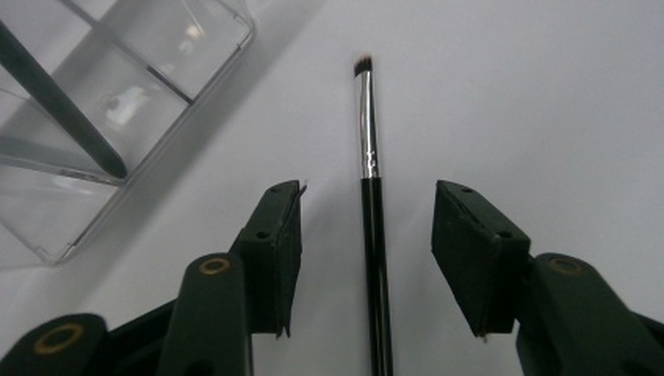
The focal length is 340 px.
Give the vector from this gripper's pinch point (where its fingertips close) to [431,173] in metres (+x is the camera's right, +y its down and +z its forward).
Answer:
(0.028, -0.013, 0.015)

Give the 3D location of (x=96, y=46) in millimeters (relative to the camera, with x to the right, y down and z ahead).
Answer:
(-98, -59, 139)

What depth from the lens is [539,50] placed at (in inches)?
5.19

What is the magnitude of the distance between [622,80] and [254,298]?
0.154 m

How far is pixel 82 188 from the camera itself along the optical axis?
13.1 centimetres

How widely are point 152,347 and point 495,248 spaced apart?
0.068 m

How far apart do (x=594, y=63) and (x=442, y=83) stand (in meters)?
0.059

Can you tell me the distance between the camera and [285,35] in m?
0.138

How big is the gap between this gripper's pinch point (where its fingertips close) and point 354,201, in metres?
0.015

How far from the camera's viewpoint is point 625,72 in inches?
5.09

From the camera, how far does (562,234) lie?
4.85 inches

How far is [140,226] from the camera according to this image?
0.131 m

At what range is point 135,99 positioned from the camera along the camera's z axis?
13.6 cm

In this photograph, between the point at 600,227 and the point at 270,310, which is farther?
the point at 600,227

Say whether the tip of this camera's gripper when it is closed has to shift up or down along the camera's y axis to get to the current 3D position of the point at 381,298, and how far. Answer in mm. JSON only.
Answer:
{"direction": "down", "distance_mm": 32}

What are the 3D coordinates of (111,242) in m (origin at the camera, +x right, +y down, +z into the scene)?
(-0.086, 0.021, 0.131)

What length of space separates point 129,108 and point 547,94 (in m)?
0.164

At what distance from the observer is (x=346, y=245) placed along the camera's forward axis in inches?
4.98

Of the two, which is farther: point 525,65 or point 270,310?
point 525,65

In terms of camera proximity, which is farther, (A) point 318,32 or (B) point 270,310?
(A) point 318,32

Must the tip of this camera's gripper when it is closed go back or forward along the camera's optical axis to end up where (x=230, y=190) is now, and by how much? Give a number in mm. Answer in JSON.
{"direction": "forward", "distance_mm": 18}

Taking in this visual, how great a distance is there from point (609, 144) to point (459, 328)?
88mm

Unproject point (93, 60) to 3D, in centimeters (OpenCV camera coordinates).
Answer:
(-9.9, -5.3, 13.9)

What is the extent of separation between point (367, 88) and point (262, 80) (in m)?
0.042

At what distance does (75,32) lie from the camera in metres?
0.141
